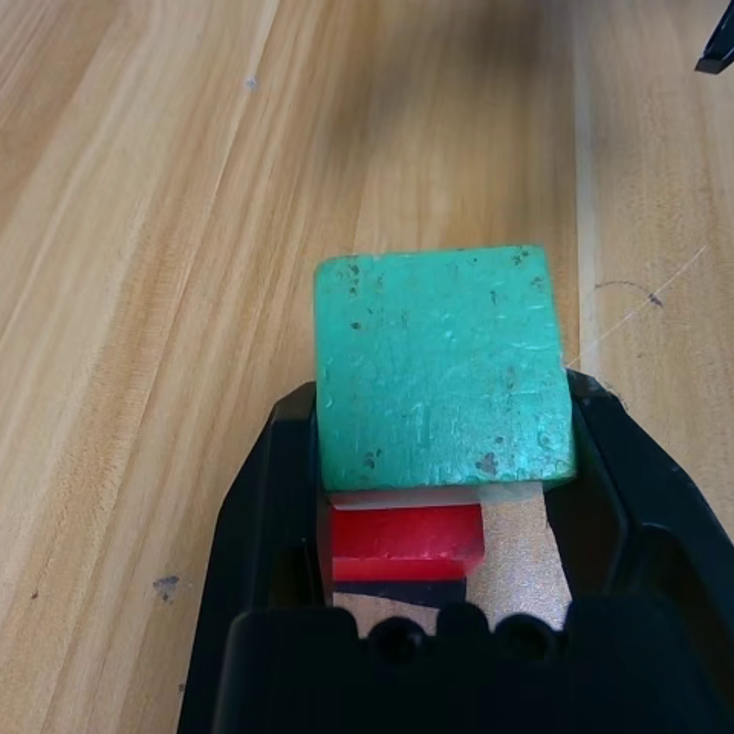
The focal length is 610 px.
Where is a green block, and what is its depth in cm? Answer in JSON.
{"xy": [445, 409], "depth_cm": 10.4}
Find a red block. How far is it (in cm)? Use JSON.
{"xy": [415, 543], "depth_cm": 13.8}
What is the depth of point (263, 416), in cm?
19.9
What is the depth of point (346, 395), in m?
0.11
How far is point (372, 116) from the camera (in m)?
0.25
